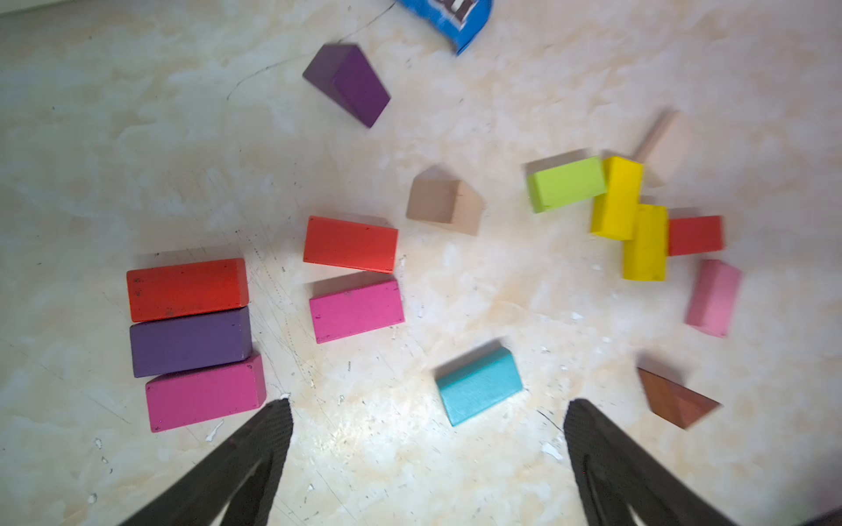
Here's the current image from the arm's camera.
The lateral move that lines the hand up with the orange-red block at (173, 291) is 15.3 cm to the left.
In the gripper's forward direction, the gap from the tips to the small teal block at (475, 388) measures 8.8 cm.
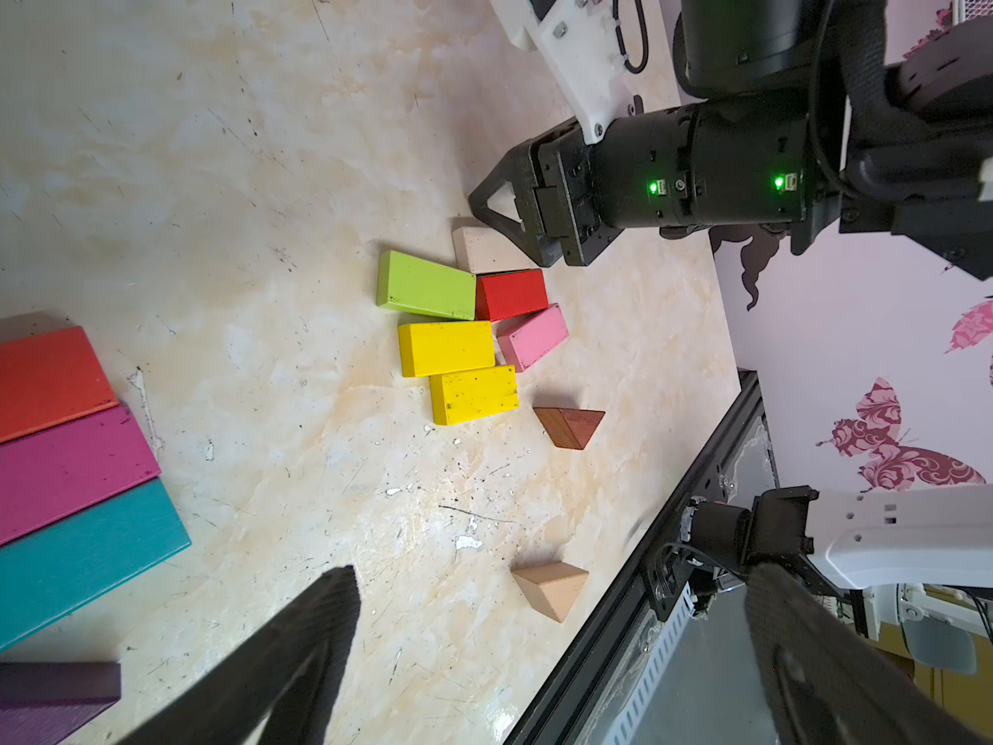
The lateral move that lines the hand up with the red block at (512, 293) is 2.5 cm to the left.
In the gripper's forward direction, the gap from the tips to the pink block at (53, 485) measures 4.6 cm.
